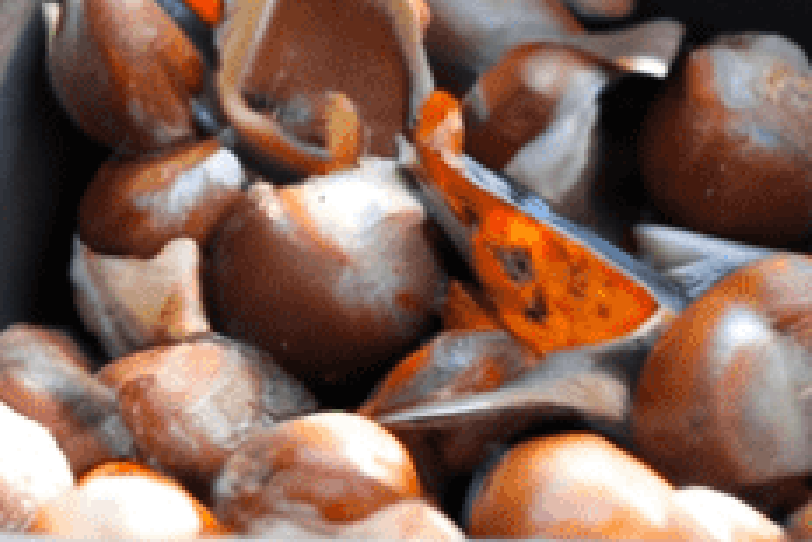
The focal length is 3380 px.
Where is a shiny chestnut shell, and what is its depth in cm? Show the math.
Pixel: (327, 271)
Edges: (204, 284), (439, 260)
Apparent size = √((439 − 204)² + (284 − 260)²) = 236 px
True size ≈ 2.4 cm
Depth = focal length × true size ÷ apparent size = 3380 × 2.4 ÷ 236 = 34.4 cm
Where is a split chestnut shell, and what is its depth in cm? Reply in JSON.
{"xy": [323, 40], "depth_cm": 36.5}
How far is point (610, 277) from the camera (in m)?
0.330
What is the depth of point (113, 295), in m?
0.346
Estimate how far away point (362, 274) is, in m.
0.337
